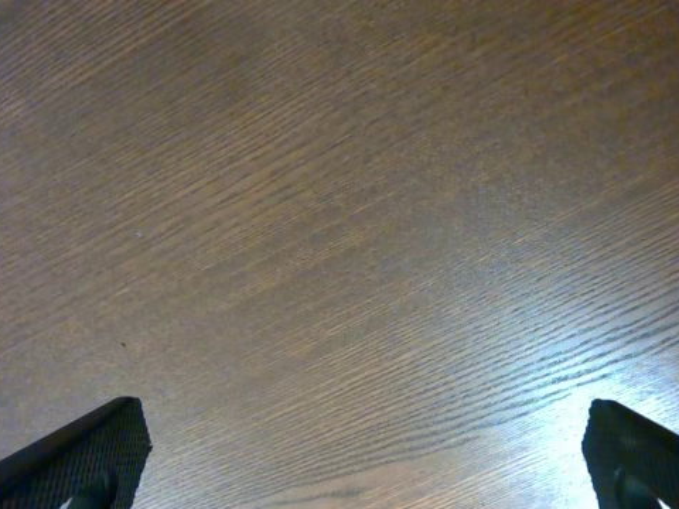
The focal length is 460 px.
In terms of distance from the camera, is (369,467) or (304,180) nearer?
(304,180)

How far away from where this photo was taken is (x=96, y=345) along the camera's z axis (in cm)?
26.2

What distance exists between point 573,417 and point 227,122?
9.70 inches

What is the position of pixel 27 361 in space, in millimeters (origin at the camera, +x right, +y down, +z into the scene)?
(-176, 60, 266)

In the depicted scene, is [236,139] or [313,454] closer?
[236,139]

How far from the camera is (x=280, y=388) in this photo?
26.0cm

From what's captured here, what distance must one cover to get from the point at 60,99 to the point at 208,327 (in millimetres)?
138

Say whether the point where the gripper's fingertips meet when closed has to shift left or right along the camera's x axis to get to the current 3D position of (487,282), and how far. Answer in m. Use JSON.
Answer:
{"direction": "right", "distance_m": 0.074}

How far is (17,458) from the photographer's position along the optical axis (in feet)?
0.23

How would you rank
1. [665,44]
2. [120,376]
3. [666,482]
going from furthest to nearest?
1. [120,376]
2. [665,44]
3. [666,482]

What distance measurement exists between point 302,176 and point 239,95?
0.164 ft

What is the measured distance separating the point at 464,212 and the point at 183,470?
21.9 centimetres

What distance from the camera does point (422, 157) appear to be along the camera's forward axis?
23.0 centimetres

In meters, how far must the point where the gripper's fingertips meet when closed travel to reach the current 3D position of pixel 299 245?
0.16

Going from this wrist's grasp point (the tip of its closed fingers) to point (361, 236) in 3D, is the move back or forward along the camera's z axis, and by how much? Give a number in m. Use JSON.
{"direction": "forward", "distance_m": 0.145}

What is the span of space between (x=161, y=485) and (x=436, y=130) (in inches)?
10.10

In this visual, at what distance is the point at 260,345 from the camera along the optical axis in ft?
0.84

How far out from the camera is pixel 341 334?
0.25m

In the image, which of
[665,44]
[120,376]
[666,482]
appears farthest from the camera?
[120,376]

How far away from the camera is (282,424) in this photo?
0.866 feet

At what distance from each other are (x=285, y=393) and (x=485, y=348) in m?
0.12

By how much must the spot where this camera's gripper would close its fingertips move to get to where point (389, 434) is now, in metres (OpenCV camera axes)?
(0.025, 0.068, 0.166)

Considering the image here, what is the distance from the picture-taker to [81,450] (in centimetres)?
7.6

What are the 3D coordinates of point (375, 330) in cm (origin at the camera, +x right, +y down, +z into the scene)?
(2.0, 4.1, 25.0)

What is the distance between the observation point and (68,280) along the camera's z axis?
255 millimetres

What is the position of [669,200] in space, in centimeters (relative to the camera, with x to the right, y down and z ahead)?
(16.9, -2.8, 22.5)

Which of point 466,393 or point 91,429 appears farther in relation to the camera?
point 466,393
